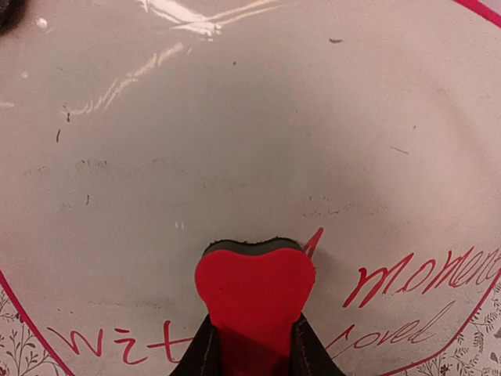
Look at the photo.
- the move, not forward, that aims the claw at the whiteboard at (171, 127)? [cm] No need to be exact. Leave out the unit. Use signs: + is right and down.
= [-3, -7]
